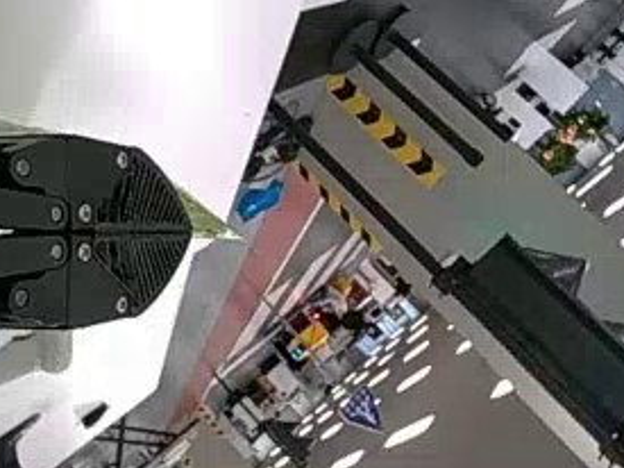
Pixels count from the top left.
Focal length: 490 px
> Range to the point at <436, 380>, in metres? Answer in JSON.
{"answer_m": 8.216}
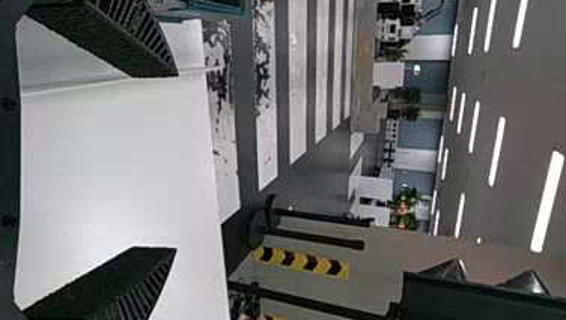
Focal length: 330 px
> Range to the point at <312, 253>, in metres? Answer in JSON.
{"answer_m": 2.714}
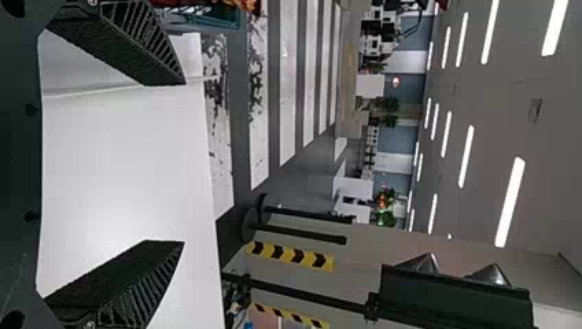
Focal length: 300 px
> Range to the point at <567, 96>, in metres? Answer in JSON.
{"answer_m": 2.786}
